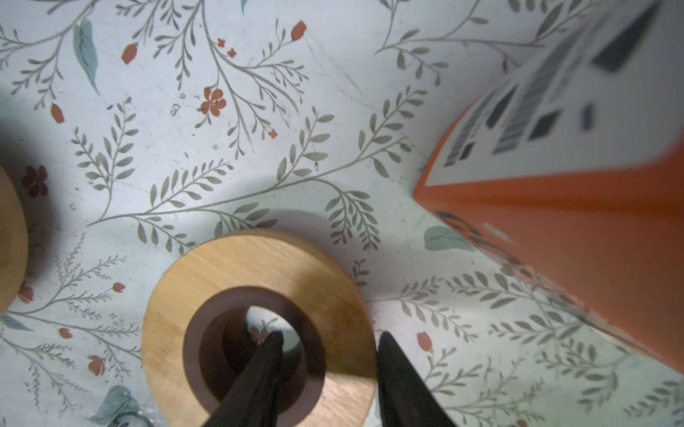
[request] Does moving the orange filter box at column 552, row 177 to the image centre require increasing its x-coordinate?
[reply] No.
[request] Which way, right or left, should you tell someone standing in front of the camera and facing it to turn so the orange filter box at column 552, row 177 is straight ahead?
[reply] Left.
